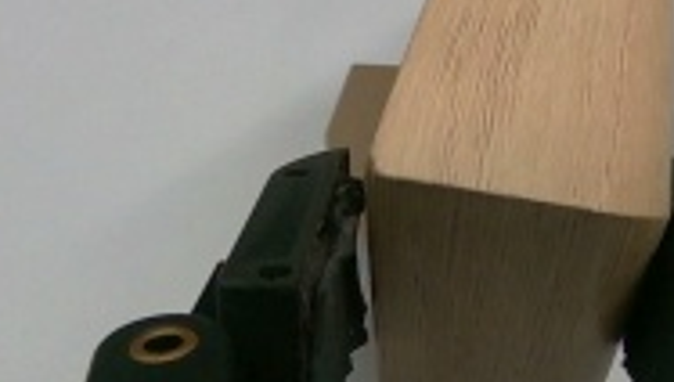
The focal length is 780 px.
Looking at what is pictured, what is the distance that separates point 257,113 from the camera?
253 millimetres

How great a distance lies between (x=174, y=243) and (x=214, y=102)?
5.7 centimetres

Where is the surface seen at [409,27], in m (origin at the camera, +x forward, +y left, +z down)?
(0.277, -0.026, -0.058)

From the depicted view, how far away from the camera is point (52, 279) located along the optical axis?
0.217m

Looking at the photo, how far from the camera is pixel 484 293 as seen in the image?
0.260 ft

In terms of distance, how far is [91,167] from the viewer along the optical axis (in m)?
0.243

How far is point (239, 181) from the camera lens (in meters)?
0.235

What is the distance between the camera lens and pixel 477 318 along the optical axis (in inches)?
3.27

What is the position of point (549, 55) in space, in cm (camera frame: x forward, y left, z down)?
(7.6, -2.1, -1.3)

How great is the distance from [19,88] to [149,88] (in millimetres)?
44

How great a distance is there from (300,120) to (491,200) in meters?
0.187

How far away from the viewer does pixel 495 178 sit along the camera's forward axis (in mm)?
66

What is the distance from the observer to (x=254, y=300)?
0.071m

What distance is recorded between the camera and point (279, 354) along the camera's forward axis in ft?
0.236

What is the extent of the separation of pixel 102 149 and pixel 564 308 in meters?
0.196

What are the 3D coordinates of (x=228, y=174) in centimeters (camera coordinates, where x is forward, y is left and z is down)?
(23.7, 3.1, -0.5)
